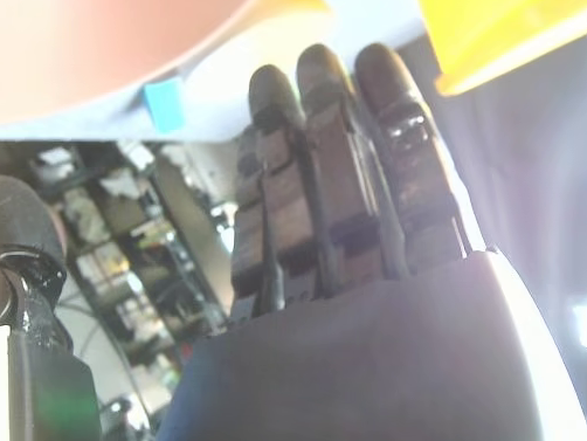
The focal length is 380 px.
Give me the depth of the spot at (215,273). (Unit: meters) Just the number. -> 2.413
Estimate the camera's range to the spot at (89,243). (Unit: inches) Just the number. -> 102.8
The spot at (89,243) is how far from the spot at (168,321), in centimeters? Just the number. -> 75.2
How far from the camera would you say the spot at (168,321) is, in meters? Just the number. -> 2.582
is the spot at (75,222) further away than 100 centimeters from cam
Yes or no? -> yes
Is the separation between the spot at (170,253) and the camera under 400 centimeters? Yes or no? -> yes
